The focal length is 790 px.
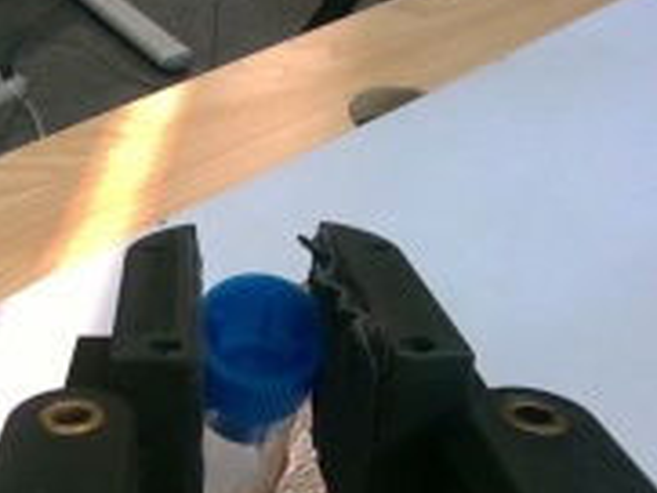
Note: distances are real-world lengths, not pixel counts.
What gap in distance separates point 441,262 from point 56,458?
239 millimetres

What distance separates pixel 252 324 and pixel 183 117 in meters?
0.293

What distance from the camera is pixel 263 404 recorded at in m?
0.090

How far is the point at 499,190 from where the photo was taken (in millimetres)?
325

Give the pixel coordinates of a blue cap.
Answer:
[263, 353]

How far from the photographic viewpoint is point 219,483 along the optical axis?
102mm

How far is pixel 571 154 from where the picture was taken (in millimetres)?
350

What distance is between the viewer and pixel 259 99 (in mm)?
388

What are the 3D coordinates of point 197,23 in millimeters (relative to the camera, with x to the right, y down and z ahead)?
(-281, -476, 1672)

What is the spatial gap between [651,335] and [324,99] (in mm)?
187

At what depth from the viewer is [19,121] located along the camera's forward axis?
1.347 m

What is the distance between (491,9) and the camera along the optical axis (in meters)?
0.483

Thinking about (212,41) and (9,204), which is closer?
(9,204)

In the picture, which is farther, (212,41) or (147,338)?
(212,41)

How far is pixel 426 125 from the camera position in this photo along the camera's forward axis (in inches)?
13.92

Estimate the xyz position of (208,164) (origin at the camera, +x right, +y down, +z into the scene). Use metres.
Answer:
(-0.053, -0.036, 0.345)

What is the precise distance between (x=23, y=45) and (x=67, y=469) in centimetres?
164.8

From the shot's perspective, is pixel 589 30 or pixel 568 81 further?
pixel 589 30
